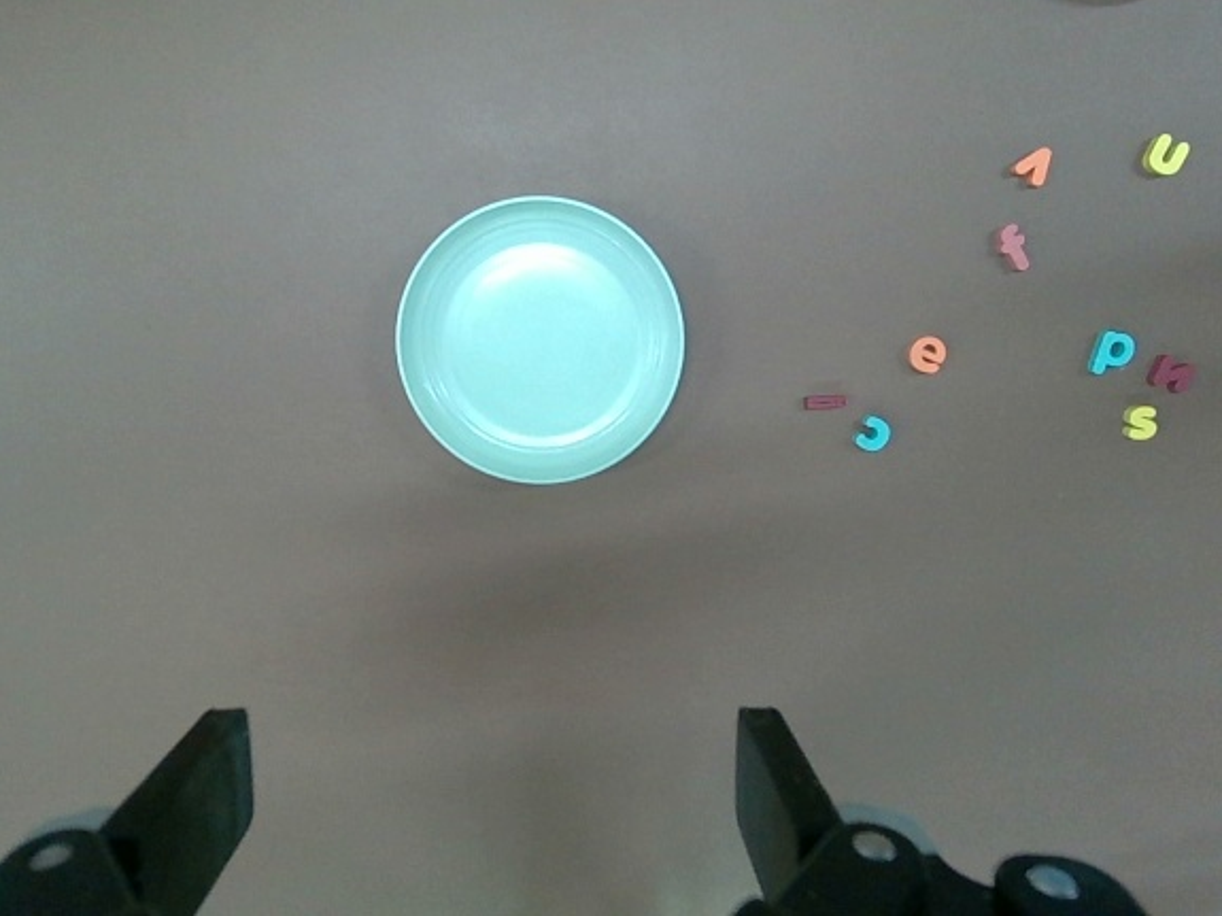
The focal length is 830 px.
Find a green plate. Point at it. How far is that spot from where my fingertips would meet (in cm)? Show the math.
Where the fingertips would meet: pixel (496, 726), depth ≈ 16.4 cm
Green plate: pixel (538, 326), depth ≈ 58.1 cm
Forward = object depth - fingertip depth = 58.1 - 16.4 = 41.7 cm
Right of the fingertips ≈ 0.4 cm
Down from the fingertips ≈ -12.5 cm
Total distance = sqrt(forward^2 + right^2 + down^2) = sqrt(41.7^2 + 0.4^2 + (-12.5)^2) = 43.5 cm
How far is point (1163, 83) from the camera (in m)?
0.55
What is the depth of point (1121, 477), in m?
0.60
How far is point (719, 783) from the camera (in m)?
0.64
